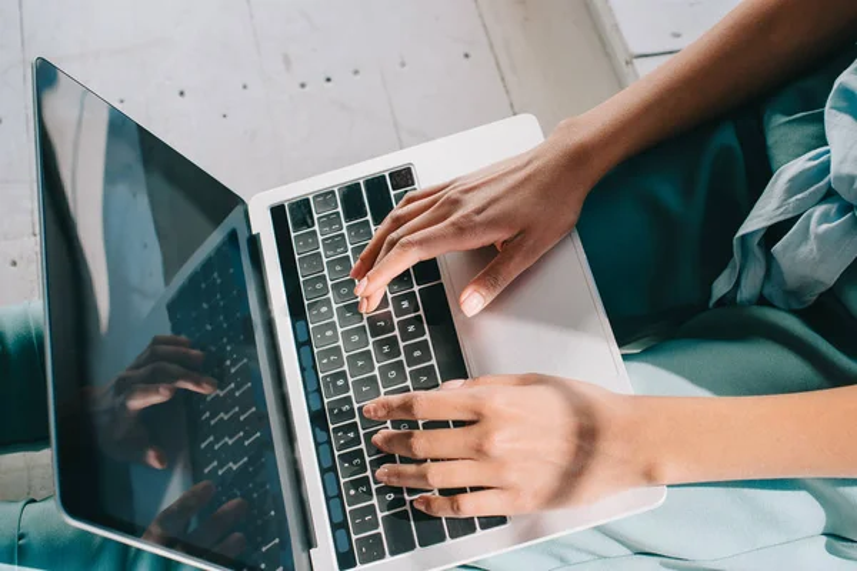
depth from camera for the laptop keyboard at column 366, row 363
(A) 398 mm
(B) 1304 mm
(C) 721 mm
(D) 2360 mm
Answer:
C
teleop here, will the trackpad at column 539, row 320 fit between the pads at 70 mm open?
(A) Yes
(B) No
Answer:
B
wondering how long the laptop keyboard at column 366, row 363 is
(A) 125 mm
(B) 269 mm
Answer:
B
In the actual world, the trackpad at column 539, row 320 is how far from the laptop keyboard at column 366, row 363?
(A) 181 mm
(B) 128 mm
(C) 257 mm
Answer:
B
